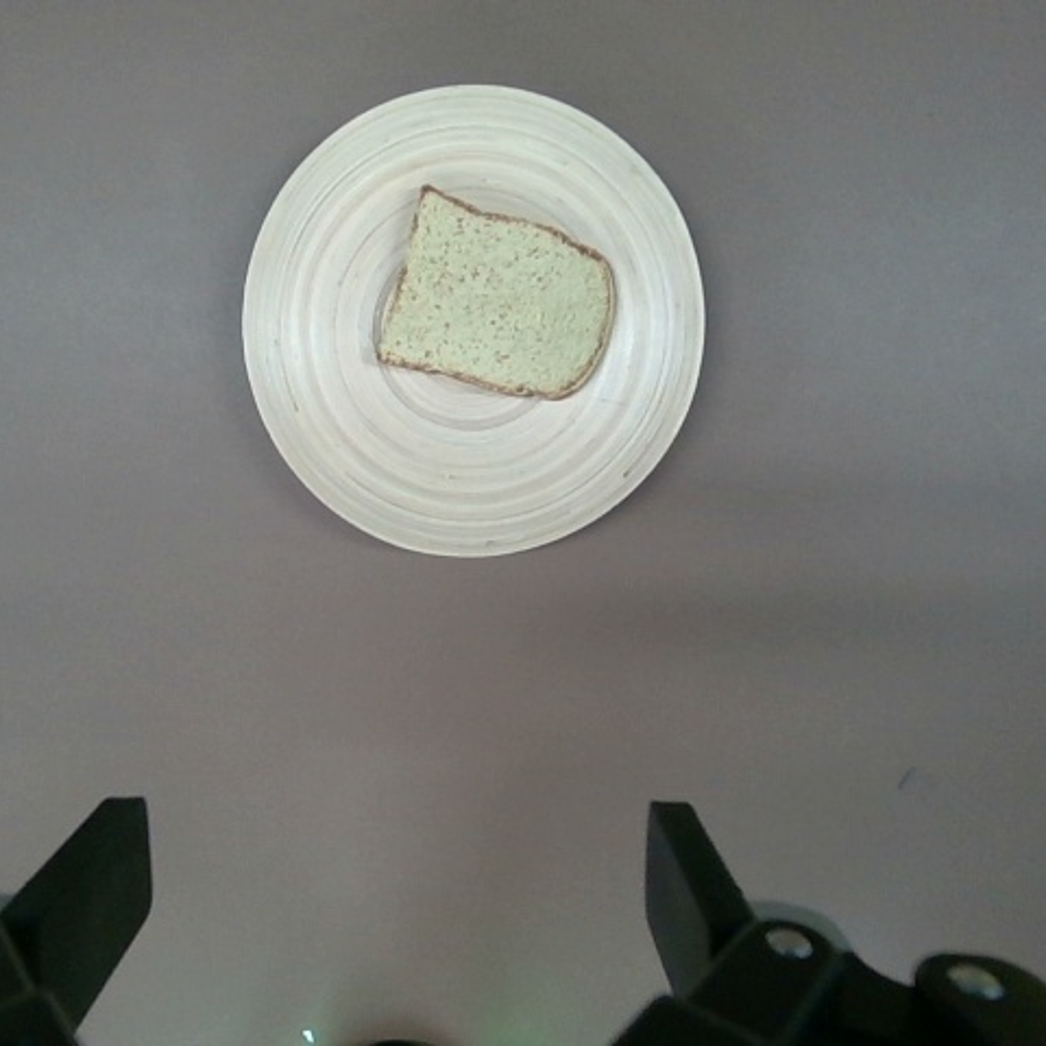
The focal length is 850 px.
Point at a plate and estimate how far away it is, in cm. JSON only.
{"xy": [447, 467], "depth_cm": 58.6}
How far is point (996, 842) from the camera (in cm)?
64.2
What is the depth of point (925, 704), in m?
0.624
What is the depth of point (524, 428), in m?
0.581
